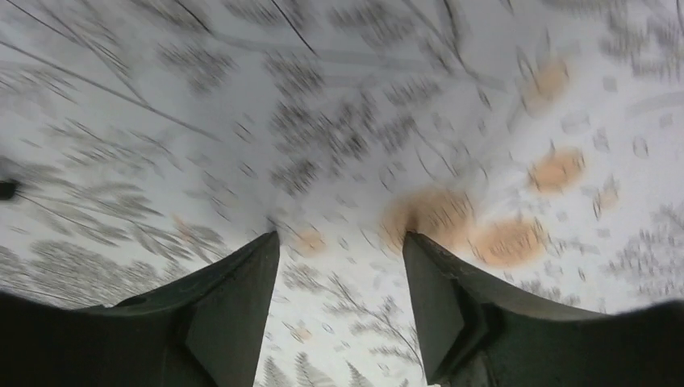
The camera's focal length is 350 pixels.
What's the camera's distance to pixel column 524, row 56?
0.112 m

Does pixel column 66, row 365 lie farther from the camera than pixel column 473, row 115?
no

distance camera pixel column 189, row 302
0.075 m

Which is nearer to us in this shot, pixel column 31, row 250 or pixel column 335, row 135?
pixel column 335, row 135

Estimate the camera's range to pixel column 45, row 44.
0.106 m

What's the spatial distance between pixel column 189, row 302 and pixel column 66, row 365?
0.031 m

